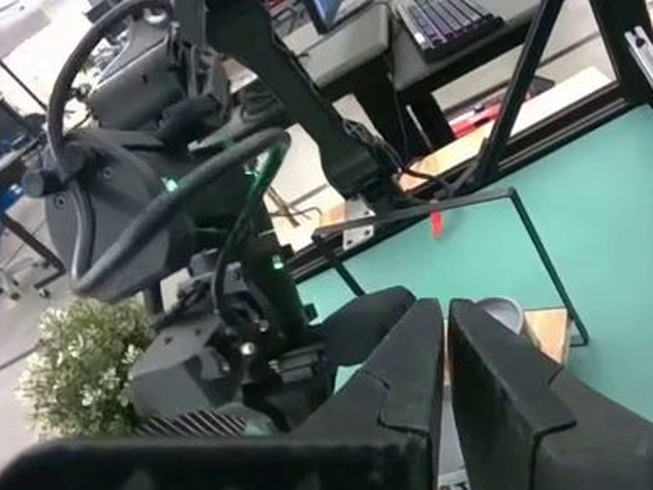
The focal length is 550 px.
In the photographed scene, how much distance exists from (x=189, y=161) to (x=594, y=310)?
14.96 inches

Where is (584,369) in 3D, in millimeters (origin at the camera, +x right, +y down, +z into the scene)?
(220, 106, 444)

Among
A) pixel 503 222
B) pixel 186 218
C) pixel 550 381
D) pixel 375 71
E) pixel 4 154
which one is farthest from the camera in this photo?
pixel 4 154

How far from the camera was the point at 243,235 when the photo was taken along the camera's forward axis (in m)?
0.311

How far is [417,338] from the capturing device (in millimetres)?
85

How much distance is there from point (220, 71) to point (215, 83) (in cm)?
1.9

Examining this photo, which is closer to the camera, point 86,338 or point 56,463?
point 56,463

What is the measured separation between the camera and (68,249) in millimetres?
261

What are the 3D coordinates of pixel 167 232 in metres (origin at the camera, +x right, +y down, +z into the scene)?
(-0.069, -0.006, 0.253)

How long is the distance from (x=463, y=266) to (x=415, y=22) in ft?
2.318

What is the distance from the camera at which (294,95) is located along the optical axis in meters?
0.613

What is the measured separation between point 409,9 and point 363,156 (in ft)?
2.342

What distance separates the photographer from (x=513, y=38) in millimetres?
937

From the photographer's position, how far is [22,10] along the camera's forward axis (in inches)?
189.92

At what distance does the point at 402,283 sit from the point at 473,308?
0.587 meters

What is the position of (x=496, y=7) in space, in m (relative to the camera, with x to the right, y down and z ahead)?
(0.321, -0.447, 0.982)

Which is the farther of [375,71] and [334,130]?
[375,71]

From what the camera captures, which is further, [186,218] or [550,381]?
[186,218]

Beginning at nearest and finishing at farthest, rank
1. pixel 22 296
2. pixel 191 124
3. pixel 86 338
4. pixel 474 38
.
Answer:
pixel 191 124
pixel 86 338
pixel 474 38
pixel 22 296

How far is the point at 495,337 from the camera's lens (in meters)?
0.083

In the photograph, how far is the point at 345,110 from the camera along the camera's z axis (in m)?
1.074

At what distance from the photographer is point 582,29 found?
2426mm
